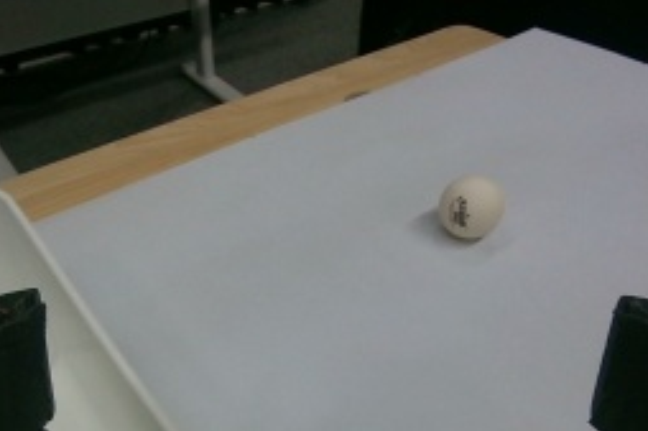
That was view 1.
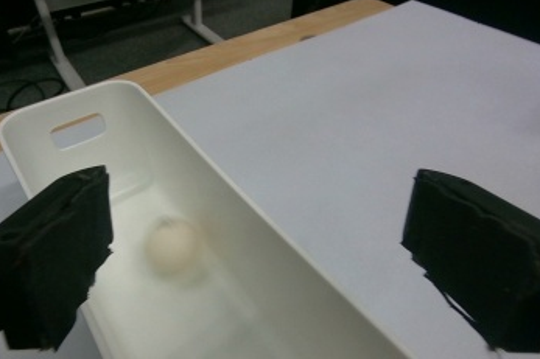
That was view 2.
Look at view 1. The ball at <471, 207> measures 40 mm across.
